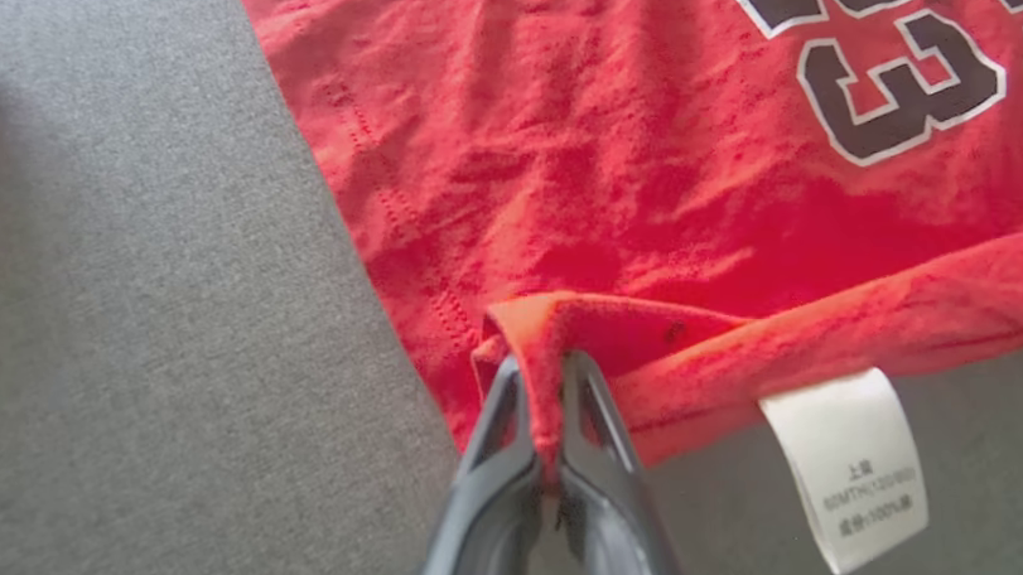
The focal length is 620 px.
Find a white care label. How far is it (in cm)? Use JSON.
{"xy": [841, 429], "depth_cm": 10.5}
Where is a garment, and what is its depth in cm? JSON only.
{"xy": [785, 110], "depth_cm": 18.3}
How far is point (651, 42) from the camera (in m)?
0.19
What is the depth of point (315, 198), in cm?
16.8
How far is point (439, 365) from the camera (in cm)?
15.4
